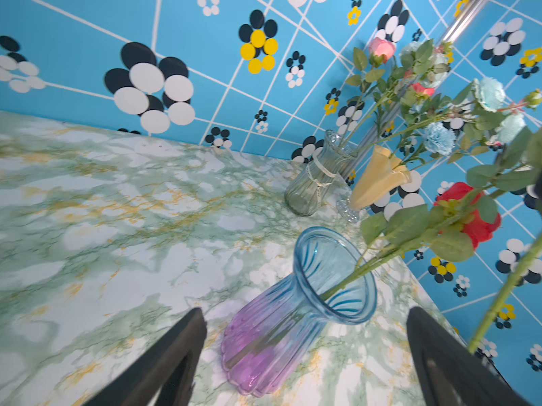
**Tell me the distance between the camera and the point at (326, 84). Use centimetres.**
64.2

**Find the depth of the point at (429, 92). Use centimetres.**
70.2

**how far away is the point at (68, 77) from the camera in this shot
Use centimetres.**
43.8

